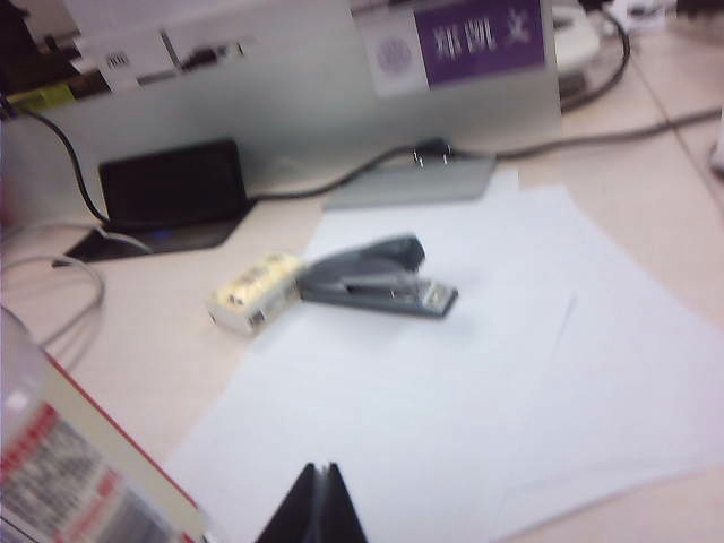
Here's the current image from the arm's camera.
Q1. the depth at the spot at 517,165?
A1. 54.1cm

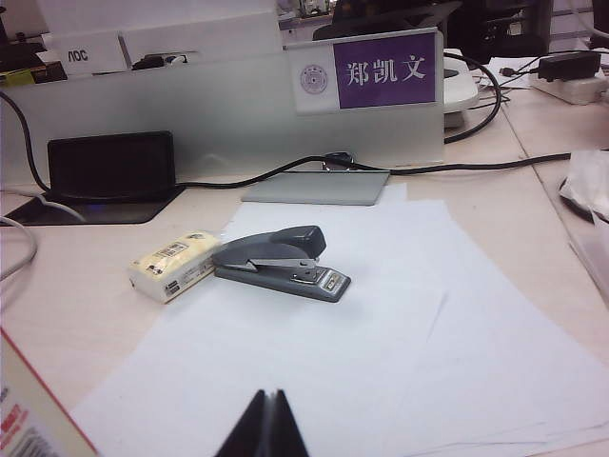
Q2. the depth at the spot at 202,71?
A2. 59.6cm

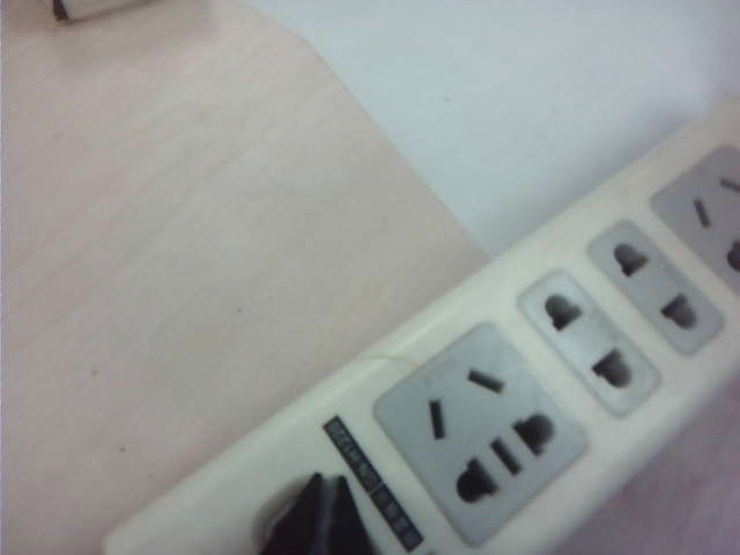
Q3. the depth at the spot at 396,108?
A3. 16.8cm

